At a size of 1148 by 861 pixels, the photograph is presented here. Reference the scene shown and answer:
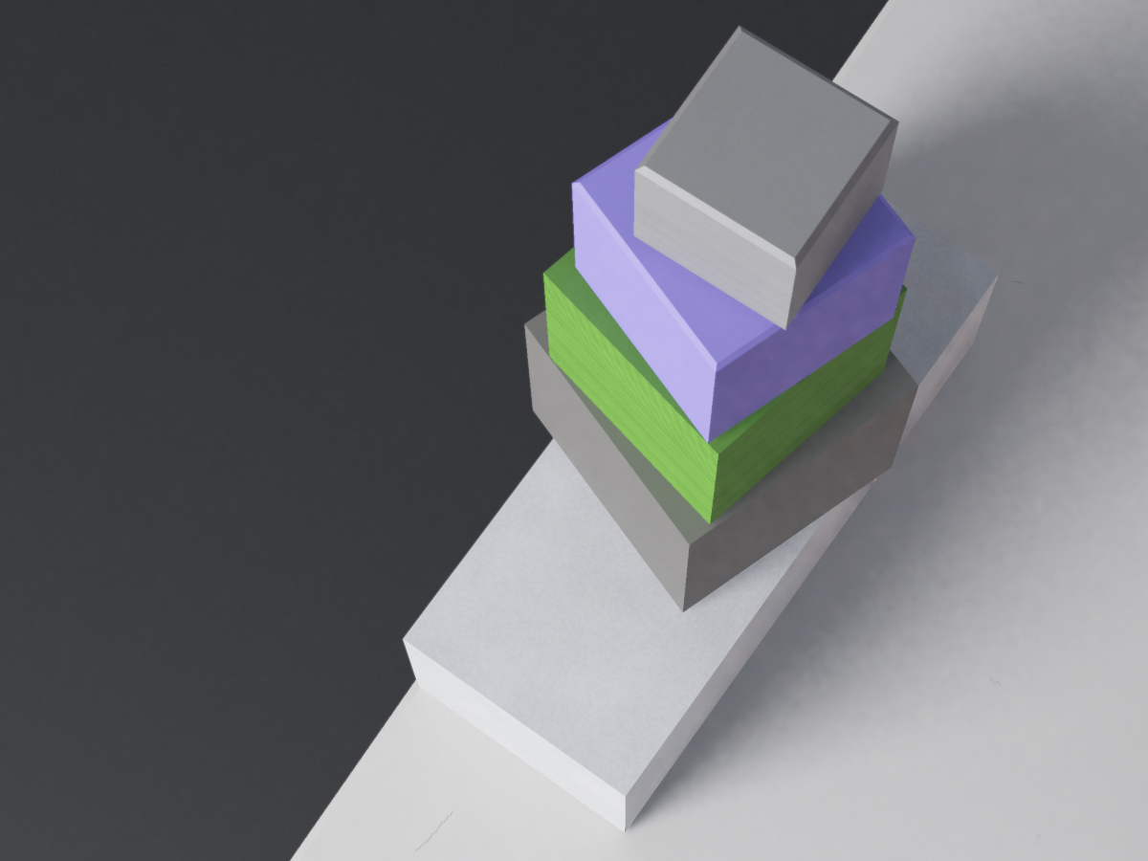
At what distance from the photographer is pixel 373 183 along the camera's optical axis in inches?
51.70

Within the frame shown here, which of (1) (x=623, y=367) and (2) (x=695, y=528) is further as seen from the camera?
(2) (x=695, y=528)

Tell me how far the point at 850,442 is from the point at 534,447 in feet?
2.592

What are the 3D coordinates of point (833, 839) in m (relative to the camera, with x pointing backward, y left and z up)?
(-0.550, -0.053, -0.083)

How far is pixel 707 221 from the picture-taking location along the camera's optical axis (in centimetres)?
38.0

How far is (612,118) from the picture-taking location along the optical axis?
132.2cm

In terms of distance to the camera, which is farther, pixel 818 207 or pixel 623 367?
pixel 623 367

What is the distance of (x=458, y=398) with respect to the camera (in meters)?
1.279

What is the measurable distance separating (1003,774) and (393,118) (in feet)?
2.693

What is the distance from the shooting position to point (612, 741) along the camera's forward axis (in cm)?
51.3

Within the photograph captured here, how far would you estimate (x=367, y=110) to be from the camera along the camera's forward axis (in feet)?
4.346

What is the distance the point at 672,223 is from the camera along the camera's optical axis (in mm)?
389

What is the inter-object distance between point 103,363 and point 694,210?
94.0cm

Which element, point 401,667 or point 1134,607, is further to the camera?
point 401,667

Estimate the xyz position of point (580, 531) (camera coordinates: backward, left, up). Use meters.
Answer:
(-0.525, -0.001, -0.020)

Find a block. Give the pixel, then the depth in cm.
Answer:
(762, 176), 37.8 cm

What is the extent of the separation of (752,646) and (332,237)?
0.780 m

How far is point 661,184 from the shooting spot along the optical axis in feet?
1.243
